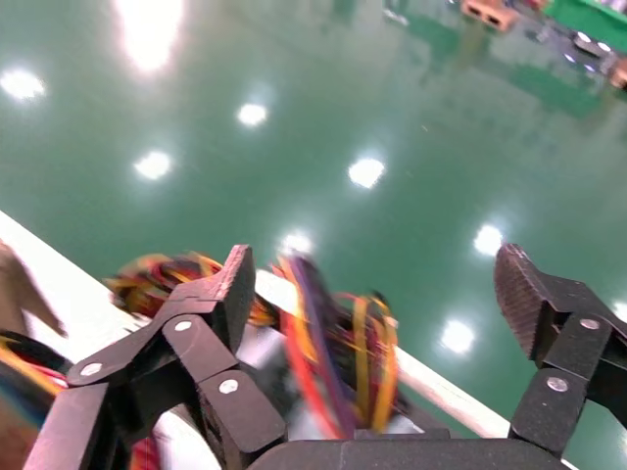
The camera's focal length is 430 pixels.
does the spot at pixel 147,187 sit closer to the lens than the spot at pixel 217,149 does
(Y/N) -> Y
does the spot at pixel 150,146 sit closer to the lens than the spot at pixel 483,95 does
(Y/N) -> Y
Report the depth value at the spot at pixel 387,231. Use metres. Leave out the unit. -> 1.95
What's the as-the-crow-flies distance from the spot at pixel 150,146 to the spot at pixel 448,233, in metres? Leave out the unit. -> 1.45
Please report the distance between the lens and the spot at pixel 448,233. Use metres. Leave out the unit. -> 2.03
